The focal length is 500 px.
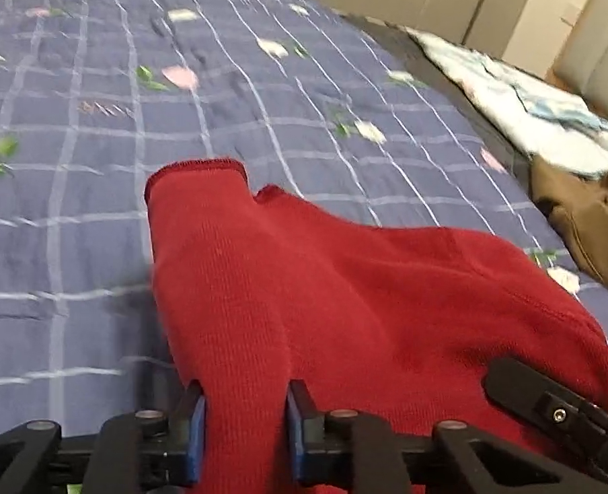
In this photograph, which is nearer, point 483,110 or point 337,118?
point 337,118

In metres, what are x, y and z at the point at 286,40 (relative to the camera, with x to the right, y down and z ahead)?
(-0.021, -0.327, 0.746)

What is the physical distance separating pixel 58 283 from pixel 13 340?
52 millimetres

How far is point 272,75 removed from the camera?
604 millimetres

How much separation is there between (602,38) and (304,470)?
5.784 ft

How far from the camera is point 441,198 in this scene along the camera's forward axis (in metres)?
0.497

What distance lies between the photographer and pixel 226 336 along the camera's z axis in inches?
5.82

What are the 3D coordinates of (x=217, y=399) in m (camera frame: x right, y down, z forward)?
(-0.024, 0.043, 0.134)

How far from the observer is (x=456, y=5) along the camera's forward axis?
70.21 inches

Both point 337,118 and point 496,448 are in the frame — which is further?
point 337,118

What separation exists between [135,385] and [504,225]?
406 millimetres

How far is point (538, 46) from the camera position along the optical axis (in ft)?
6.177

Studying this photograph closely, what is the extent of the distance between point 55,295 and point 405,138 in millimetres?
446

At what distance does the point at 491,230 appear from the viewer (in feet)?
1.572

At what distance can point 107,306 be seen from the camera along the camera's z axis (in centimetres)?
28.7

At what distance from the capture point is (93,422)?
0.226m

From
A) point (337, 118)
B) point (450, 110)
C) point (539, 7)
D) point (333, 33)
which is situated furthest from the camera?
point (539, 7)

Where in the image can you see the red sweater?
(376,303)
